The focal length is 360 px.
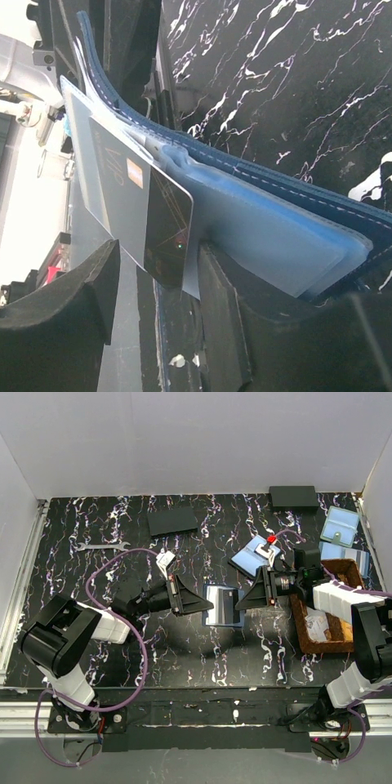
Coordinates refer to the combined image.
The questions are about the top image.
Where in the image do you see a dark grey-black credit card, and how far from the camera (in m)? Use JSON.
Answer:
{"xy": [163, 216], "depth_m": 0.130}

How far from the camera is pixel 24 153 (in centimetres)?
260.2

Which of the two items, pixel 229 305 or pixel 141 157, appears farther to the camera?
pixel 141 157

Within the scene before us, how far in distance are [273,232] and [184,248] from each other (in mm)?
36

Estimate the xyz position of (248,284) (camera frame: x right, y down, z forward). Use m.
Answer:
(0.013, 0.023, 0.093)

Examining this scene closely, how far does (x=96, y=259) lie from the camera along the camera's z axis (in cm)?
11.1

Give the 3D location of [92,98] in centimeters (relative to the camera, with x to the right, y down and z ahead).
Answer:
(-3.9, -3.7, 13.2)

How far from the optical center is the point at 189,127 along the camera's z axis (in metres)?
0.46

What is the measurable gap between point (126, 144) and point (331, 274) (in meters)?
0.08

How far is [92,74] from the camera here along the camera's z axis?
13.1 cm

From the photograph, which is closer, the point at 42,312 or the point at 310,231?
the point at 42,312

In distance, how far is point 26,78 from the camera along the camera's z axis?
0.45 metres

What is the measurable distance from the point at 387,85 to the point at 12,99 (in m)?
1.55

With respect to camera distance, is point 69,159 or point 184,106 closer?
point 184,106

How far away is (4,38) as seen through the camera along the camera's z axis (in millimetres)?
416

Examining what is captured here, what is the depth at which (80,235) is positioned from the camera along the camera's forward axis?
824mm

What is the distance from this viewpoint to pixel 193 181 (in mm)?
113
